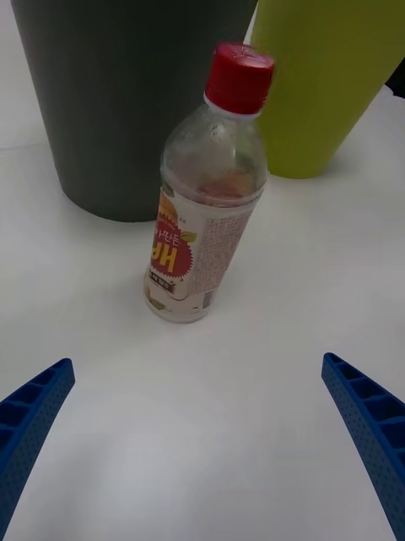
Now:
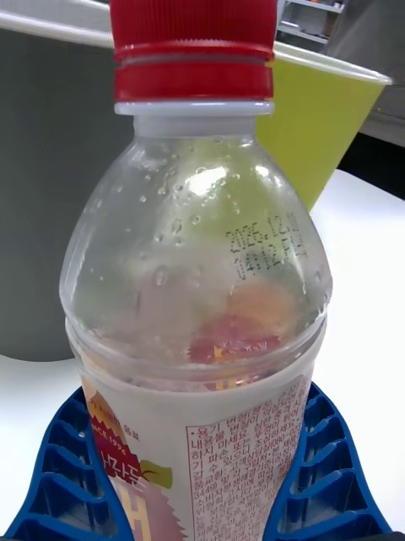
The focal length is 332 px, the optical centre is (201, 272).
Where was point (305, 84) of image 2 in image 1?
out of view
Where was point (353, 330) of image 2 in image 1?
[369, 239]
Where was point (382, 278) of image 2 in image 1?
out of view
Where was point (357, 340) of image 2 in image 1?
[370, 247]
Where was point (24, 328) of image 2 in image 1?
[107, 188]
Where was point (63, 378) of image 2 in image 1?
[130, 233]
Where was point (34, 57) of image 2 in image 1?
out of view
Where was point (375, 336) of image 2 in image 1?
[387, 248]
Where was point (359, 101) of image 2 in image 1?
out of view
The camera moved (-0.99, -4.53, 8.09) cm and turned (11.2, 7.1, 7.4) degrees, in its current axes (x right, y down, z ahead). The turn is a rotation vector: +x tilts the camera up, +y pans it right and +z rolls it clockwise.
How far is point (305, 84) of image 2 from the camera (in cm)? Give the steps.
Match in image 1: out of view, so can't triangulate
Depth by eye ~ 27.5 cm
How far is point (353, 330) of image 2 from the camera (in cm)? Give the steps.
Match in image 1: (369, 239)
Lens distortion: small
Corrected for the turn = (369, 239) rotated by (-11.2, -7.1, -7.4) degrees = (318, 286)
Disparity in y = 286 - 330 = -44 px
Pixels from centre = 286 - 272 = 14 px
Depth = (focal length * move down - pixels from centre * move ahead) / disparity = (332 * (-4.53) - 14 * 8.09) / (-44) = (-1503.96 - 113.26) / (-44) = -1617.22 / (-44) = 36.8 cm
